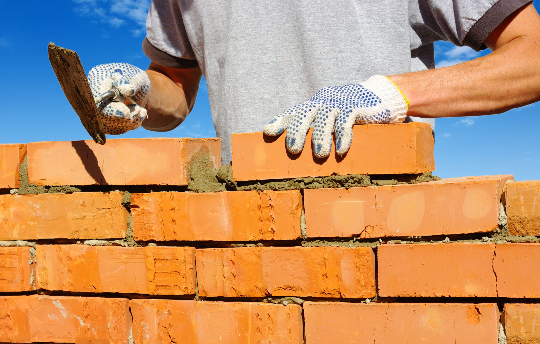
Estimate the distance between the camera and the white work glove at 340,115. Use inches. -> 20.9 in.
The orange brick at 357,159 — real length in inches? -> 9.7 in.
